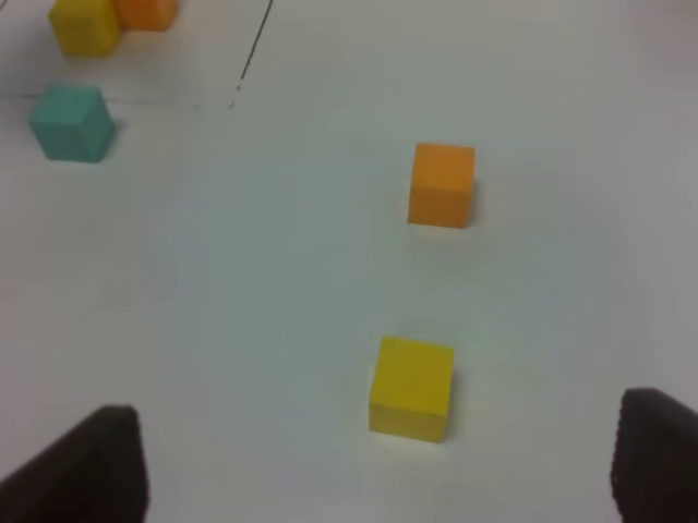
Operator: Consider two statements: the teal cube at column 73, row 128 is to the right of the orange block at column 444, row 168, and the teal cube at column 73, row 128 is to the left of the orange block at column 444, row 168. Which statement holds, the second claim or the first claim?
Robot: the second claim
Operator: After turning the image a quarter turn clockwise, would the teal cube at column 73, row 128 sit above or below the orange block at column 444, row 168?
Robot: above
